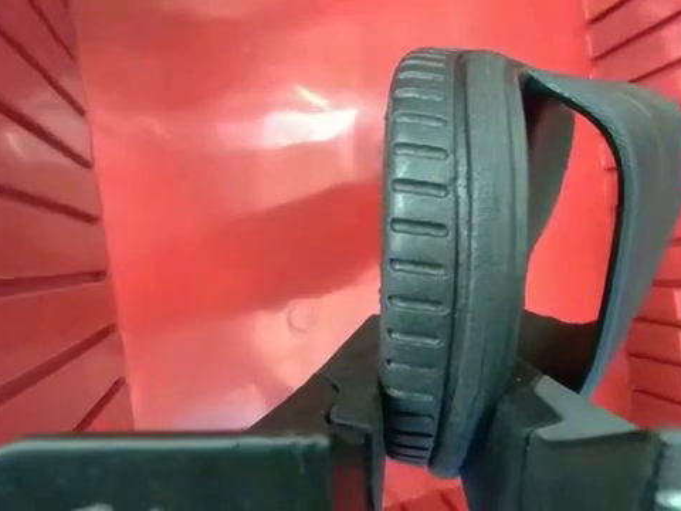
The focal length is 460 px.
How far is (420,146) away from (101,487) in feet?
0.175

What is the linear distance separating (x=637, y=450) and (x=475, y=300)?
30 mm

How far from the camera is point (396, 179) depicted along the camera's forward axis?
0.214 feet

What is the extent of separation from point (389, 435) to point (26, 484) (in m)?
0.050

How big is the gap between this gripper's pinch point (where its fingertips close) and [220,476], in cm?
7.8

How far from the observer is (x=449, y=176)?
0.064 m

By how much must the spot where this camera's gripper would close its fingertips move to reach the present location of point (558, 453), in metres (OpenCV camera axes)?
(0.005, 0.002, -0.058)

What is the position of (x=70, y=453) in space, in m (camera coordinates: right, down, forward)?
(-0.020, 0.015, 0.036)

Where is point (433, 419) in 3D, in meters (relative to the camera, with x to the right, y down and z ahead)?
(0.014, 0.025, 0.070)

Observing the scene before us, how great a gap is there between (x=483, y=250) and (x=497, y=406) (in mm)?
24

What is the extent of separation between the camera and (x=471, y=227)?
0.063 metres

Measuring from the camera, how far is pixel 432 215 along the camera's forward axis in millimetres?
64

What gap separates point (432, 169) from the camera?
65mm

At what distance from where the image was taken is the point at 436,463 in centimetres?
7.5

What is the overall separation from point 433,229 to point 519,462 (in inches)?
1.33

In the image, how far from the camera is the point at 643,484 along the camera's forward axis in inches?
1.42

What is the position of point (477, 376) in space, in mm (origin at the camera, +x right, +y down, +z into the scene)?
(20, 18, 65)

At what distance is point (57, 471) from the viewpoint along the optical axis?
0.120ft

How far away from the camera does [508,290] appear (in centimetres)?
6.4
